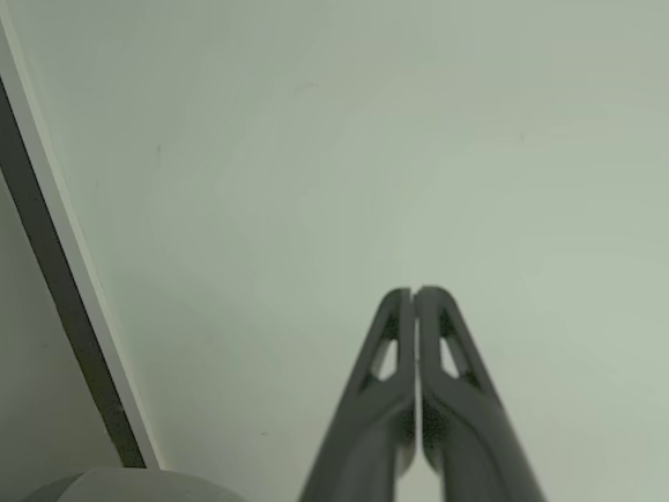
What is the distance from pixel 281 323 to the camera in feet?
2.633

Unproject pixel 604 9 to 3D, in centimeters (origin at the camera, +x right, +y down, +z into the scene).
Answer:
(27.6, -24.8, 54.8)

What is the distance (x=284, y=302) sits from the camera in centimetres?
78.5

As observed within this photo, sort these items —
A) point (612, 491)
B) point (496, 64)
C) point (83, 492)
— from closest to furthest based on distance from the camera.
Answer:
point (496, 64), point (83, 492), point (612, 491)

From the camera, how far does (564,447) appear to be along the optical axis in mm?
861

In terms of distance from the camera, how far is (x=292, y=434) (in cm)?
91.5

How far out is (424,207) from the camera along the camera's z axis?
2.249ft

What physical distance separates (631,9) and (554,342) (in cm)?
43.7

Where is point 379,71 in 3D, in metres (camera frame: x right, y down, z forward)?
(0.050, -0.195, 0.611)

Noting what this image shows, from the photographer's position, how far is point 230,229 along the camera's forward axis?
0.736m

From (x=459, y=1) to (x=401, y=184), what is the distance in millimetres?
211

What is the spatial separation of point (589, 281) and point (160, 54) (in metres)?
0.585

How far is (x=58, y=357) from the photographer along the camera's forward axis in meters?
0.842

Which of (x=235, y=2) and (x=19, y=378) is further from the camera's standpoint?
(x=19, y=378)

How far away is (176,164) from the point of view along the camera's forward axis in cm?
70.1

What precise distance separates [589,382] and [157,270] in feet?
2.076

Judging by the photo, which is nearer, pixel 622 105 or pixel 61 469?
pixel 622 105

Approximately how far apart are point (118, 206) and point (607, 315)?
0.656m

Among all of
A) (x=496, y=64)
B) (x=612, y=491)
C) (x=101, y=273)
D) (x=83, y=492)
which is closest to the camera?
(x=496, y=64)

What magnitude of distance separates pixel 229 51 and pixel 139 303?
0.380 m

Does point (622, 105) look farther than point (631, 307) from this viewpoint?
No

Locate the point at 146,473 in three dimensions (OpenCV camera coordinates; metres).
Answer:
(-0.234, 0.279, 0.729)

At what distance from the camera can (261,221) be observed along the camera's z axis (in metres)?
0.725
